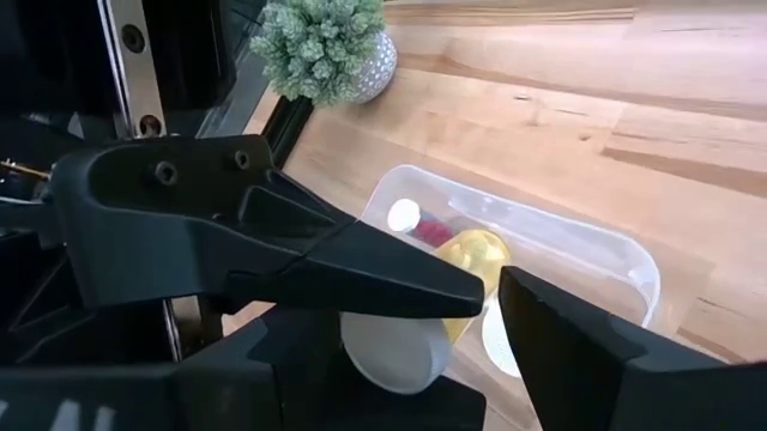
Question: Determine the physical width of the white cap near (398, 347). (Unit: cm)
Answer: Looks like 2.4 centimeters.

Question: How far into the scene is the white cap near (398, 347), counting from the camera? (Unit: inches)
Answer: Close to 3.6 inches.

